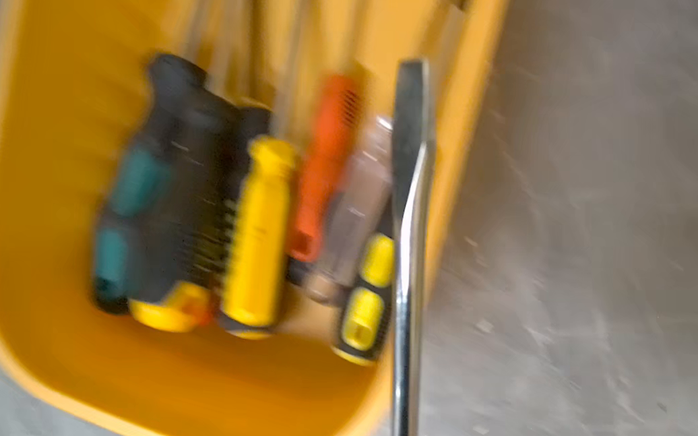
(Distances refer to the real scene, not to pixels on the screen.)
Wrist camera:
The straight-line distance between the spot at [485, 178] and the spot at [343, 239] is 6.8 centimeters.
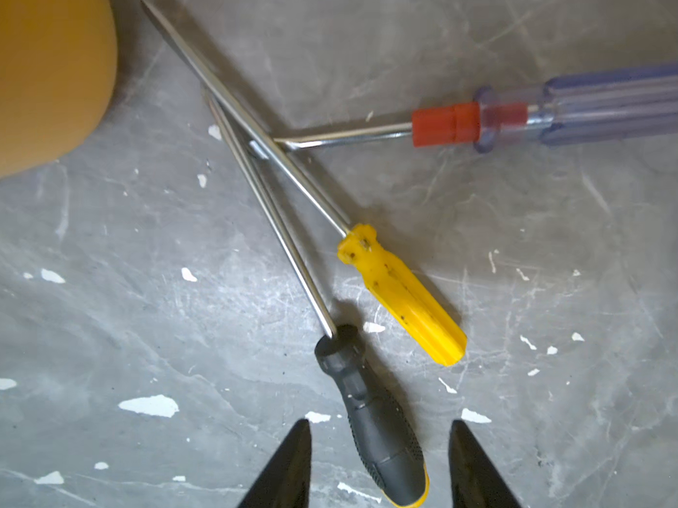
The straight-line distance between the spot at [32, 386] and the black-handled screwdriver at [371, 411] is 15.5 centimeters.
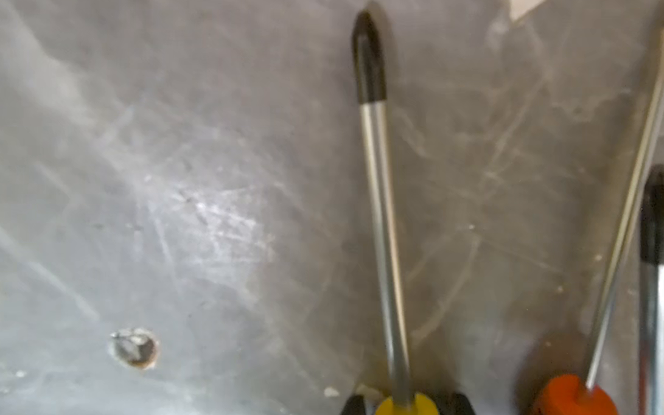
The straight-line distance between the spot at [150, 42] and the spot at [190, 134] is 1.5 centimeters.
